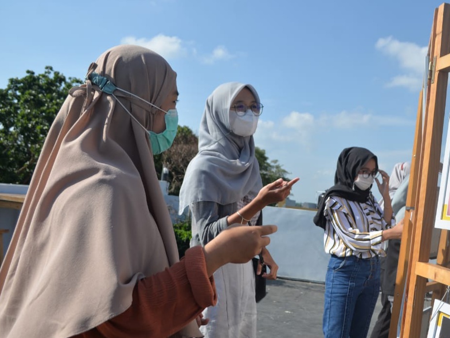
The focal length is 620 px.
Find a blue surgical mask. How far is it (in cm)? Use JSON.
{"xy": [153, 137], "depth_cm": 143.4}
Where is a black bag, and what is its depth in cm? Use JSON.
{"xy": [259, 277], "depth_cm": 204.3}
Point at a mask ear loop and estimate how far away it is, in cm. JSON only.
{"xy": [111, 90], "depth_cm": 121.6}
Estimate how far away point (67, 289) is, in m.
1.048
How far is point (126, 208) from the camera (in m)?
1.099
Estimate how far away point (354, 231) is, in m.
2.394
